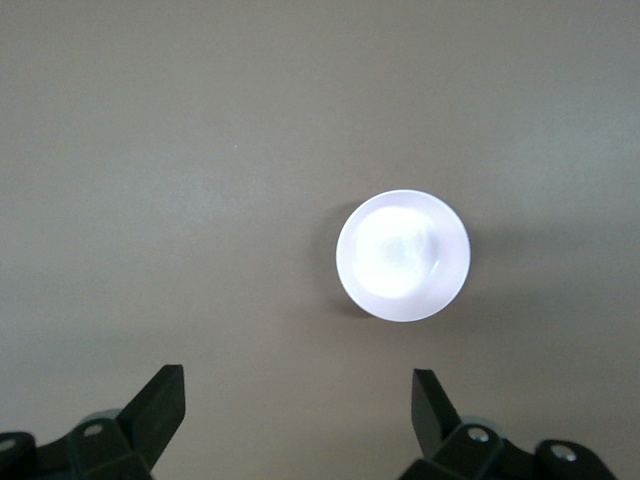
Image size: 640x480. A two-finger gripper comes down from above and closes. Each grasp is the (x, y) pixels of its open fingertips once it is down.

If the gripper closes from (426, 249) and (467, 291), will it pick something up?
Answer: Yes

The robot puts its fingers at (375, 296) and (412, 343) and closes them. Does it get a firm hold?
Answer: No

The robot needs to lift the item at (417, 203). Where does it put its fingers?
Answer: [[424, 246], [471, 237]]

